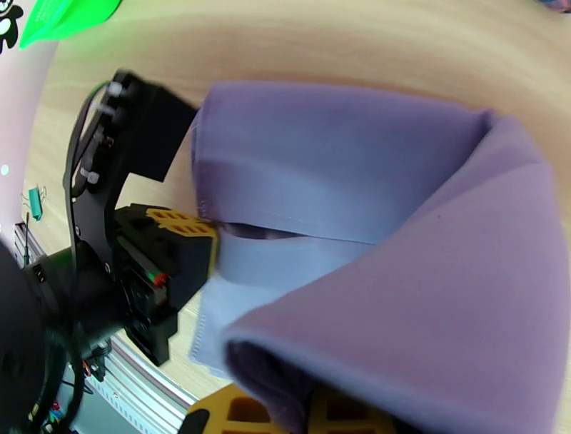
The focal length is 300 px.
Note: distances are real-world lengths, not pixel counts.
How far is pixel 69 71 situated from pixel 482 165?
1.669 ft

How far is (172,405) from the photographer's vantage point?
278 millimetres

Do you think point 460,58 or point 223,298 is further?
point 223,298

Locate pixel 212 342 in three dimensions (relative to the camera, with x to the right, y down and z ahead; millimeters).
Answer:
(-73, 102, 240)

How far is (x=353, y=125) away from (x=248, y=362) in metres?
0.15

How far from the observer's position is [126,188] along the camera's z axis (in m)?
0.26

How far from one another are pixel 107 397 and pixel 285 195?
0.43 metres

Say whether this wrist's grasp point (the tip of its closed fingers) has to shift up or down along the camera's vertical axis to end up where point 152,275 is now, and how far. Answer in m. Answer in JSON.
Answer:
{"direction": "up", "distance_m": 0.025}

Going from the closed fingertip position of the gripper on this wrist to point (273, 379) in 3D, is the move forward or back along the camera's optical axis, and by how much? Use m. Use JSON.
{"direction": "back", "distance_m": 0.029}

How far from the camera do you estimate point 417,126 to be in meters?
0.16

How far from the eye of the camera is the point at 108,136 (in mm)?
117

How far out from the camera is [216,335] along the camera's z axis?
238 mm

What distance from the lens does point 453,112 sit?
15.3 cm

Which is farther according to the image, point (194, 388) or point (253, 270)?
point (194, 388)

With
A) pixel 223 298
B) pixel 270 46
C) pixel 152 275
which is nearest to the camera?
pixel 152 275

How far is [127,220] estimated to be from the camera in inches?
6.19

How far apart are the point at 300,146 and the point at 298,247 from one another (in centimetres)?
6.5

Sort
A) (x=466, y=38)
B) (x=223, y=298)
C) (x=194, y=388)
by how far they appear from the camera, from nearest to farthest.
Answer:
(x=466, y=38), (x=223, y=298), (x=194, y=388)

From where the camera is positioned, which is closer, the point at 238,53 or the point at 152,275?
the point at 152,275

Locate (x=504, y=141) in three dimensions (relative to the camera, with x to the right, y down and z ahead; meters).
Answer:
(0.120, -0.047, 0.134)

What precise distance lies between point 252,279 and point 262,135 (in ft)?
0.33

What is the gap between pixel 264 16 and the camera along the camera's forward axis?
0.20 meters

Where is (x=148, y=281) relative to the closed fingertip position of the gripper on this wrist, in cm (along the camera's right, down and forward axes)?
(-7.3, -2.1, 4.1)

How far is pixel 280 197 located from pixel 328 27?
0.13 meters

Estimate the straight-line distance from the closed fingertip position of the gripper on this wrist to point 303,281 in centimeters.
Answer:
11.5

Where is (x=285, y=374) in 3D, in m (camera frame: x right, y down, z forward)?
(-0.002, 0.034, 0.062)

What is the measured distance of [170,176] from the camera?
238mm
